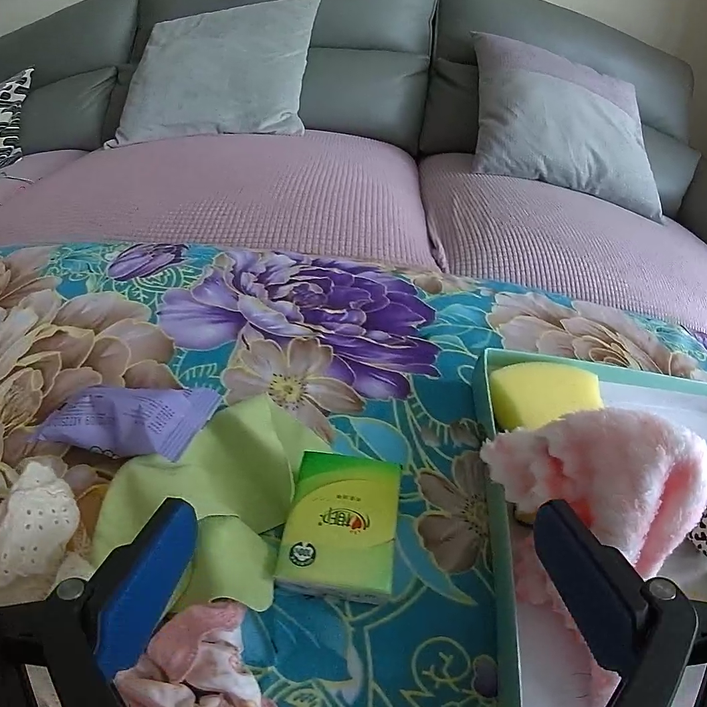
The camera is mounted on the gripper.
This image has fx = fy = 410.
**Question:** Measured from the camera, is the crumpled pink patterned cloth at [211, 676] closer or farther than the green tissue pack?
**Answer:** Closer

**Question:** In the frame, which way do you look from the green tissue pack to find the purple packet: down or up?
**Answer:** Up

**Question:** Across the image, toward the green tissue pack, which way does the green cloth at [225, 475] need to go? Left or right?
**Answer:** Right

